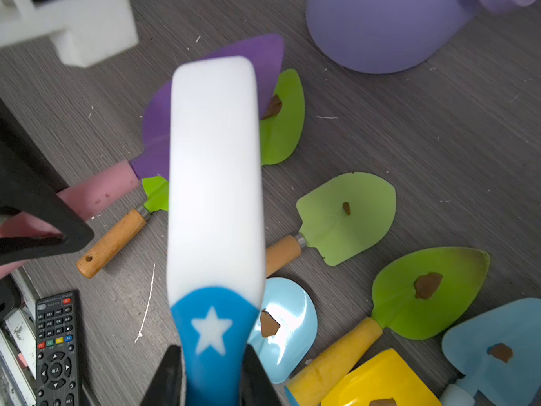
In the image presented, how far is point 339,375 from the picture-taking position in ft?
0.780

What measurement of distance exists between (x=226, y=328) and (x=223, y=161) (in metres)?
0.046

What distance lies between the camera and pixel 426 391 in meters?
0.251

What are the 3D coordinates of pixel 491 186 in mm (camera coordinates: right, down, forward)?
(208, -14, 309)

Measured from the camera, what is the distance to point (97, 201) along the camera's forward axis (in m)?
0.135

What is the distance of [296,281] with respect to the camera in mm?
278

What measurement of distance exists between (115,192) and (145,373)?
8.00 inches

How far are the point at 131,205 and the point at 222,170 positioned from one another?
0.809 feet

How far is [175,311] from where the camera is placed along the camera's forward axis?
6.9cm

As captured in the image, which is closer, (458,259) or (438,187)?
(458,259)

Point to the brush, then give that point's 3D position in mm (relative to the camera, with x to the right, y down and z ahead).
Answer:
[213,165], at (-19, -11, 82)

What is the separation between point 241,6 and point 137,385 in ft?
1.400

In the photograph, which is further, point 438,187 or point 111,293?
point 438,187

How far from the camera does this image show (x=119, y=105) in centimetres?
30.2

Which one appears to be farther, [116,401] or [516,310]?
[516,310]

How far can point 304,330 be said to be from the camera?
25.4 cm

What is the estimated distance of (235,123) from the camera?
86 mm

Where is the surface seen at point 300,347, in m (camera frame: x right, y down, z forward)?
(0.024, 0.123, 0.250)
